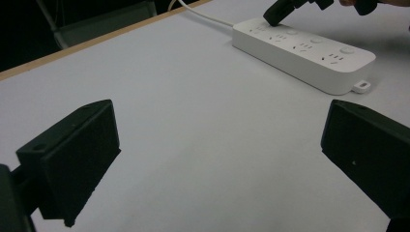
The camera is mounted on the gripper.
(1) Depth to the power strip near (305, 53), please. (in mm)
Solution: 261 mm
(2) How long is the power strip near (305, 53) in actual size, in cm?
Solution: 19.9 cm
